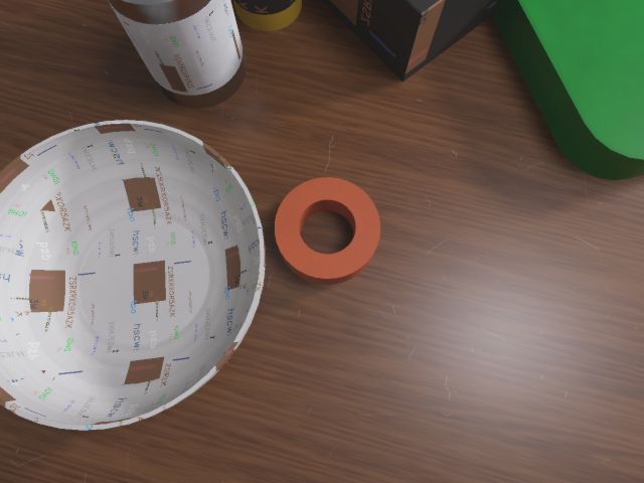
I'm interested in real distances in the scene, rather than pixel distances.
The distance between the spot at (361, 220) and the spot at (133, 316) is 0.139 m.
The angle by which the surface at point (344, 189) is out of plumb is 90 degrees.
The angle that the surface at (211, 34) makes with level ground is 90 degrees.
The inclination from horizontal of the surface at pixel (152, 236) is 0 degrees.
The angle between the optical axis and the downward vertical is 15 degrees.
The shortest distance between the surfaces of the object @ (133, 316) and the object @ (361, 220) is 0.014 m.
